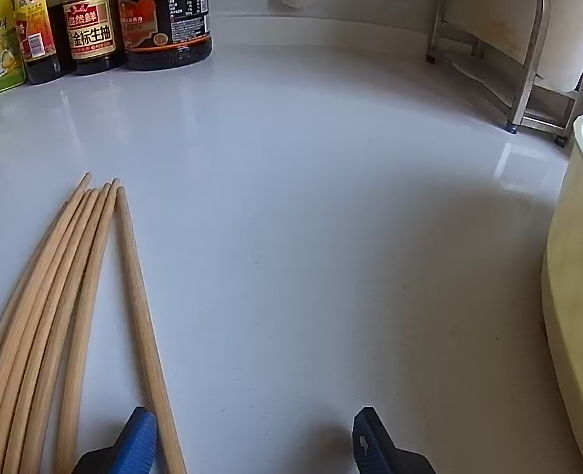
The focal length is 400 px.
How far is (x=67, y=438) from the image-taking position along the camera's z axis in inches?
4.06

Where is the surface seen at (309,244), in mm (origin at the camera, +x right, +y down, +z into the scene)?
(8, 3, 184)

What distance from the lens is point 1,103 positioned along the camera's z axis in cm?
37.3

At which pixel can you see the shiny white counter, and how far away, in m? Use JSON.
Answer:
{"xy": [316, 195], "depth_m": 0.215}

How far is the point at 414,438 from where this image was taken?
0.116m

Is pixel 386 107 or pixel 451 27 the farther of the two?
pixel 451 27

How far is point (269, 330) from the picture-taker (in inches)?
5.76

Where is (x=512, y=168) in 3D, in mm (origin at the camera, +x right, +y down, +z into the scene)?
(172, -62, 273)

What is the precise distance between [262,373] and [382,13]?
49.5 centimetres

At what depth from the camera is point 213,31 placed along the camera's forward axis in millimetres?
454

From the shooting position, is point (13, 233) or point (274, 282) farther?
point (13, 233)

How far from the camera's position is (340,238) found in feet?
0.621

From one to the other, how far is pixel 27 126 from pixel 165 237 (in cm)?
24.5

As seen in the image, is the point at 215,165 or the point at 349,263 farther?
the point at 215,165

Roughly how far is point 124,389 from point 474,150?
0.289 m

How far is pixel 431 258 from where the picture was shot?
0.184 metres

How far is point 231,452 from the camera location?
109mm

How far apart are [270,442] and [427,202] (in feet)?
0.529
